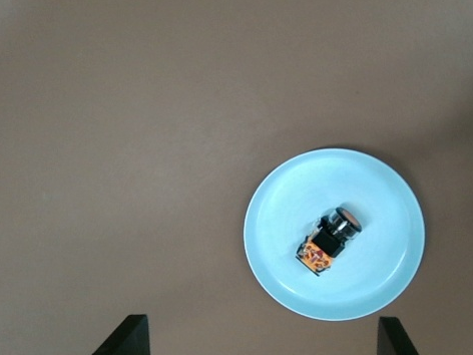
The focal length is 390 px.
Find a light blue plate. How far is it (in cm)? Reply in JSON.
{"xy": [321, 181], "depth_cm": 39.7}
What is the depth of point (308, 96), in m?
0.390
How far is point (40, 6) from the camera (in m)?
0.397
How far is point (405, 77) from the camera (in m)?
0.378
